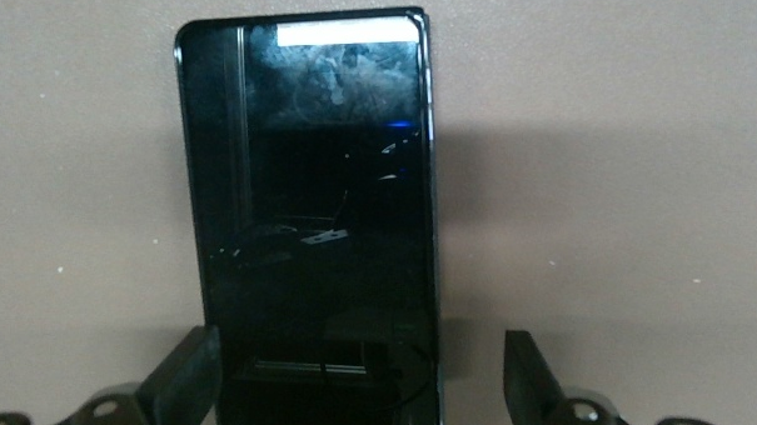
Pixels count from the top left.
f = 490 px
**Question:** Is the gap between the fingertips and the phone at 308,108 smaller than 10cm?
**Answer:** Yes

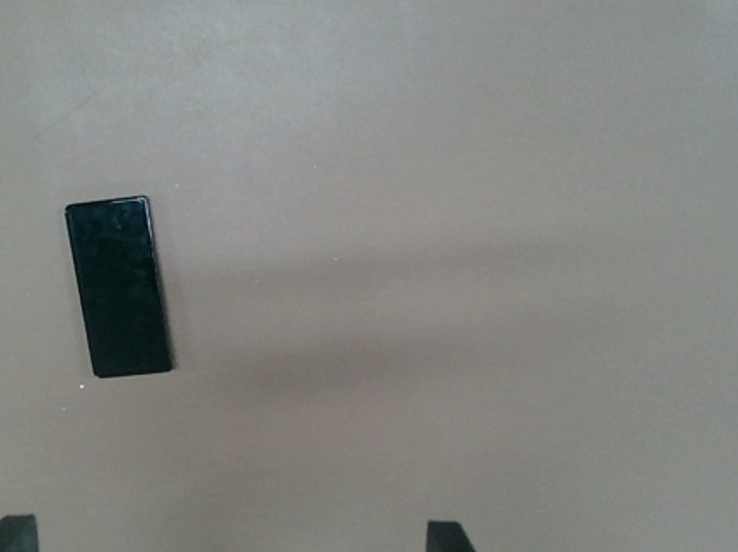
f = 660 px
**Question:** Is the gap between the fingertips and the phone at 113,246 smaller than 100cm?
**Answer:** Yes

